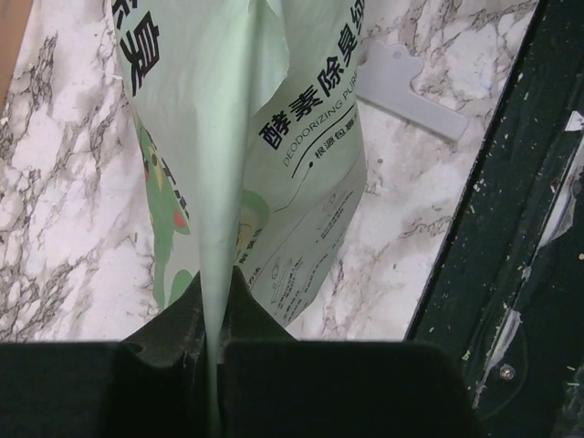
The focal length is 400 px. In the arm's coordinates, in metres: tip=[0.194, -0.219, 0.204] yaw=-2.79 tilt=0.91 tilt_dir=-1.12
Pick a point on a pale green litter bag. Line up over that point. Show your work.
Pale green litter bag: at (238, 66)
Where the gripper would land: (258, 253)
Offset right in the picture: about 0.014 m (measured parallel to the ground, though from here the point appears left of the landing spot)
Offset up in the picture: about 0.052 m
Picture right, in the arm's axes = (cos(yaw), sin(yaw)) = (cos(-2.79), sin(-2.79)) = (-0.939, -0.344)
Picture up, in the arm's axes = (-sin(yaw), cos(yaw)) = (0.344, -0.939)
Move = offset right * picture right + offset up * picture up = 0.014 * (-0.939, -0.344) + 0.052 * (0.344, -0.939) = (0.005, -0.054) m
Goal = tip + move = (0.194, -0.219) + (0.005, -0.054) = (0.199, -0.273) m
Length of the move = sqrt(0.005^2 + (-0.054)^2) = 0.054 m
Already lined up (within 0.02 m)? 0.054 >= 0.02, so no
